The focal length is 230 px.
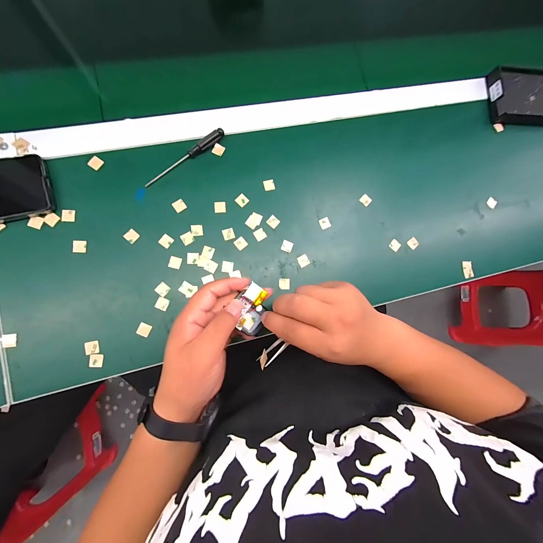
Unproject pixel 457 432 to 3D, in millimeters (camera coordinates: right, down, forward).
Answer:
(166, 143, 207)

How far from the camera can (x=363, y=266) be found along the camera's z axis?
356 mm

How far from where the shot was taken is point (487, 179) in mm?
403

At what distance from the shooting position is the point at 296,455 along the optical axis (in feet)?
0.677

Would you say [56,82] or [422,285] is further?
[56,82]

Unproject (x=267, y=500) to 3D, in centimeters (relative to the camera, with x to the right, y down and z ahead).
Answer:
(-0.3, 17.4, 17.7)

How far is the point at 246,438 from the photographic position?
235 millimetres

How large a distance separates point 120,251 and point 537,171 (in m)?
0.690

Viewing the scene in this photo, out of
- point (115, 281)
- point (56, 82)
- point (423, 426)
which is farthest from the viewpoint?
point (56, 82)

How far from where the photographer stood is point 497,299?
1187mm

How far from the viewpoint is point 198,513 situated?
186 mm

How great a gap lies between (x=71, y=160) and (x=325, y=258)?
37.4 centimetres

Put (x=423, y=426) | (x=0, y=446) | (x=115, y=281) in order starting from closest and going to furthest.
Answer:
(x=423, y=426) → (x=115, y=281) → (x=0, y=446)

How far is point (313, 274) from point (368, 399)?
0.171m

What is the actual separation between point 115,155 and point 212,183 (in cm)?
13.7

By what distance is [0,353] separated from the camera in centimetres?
28.1

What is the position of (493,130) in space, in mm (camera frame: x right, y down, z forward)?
(391, -248, 411)

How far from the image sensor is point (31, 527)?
0.626 m

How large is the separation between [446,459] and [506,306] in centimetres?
159.6

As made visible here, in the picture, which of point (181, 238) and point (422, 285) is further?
point (422, 285)

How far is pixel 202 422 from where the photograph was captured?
0.763ft

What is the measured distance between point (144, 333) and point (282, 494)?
23.3 centimetres
